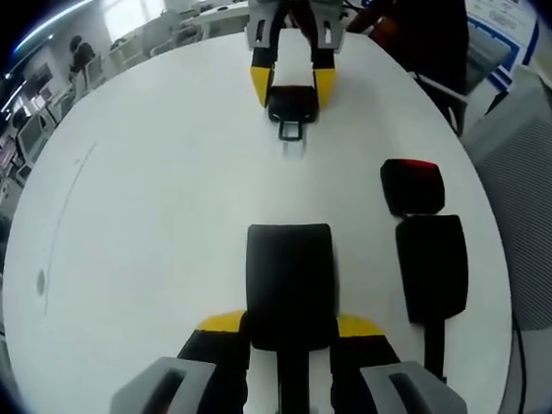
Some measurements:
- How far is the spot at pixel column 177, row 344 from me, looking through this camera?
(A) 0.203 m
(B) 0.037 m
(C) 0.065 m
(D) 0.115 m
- (D)
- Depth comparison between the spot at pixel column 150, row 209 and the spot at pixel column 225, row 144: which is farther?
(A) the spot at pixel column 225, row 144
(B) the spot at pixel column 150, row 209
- (A)
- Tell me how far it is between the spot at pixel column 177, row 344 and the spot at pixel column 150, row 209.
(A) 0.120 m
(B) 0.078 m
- (A)
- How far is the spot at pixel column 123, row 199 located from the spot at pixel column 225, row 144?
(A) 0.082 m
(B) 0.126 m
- (B)
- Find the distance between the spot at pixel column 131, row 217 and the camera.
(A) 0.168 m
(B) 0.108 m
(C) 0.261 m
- (A)
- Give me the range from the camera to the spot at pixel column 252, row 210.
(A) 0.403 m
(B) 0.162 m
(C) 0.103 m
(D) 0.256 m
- (B)
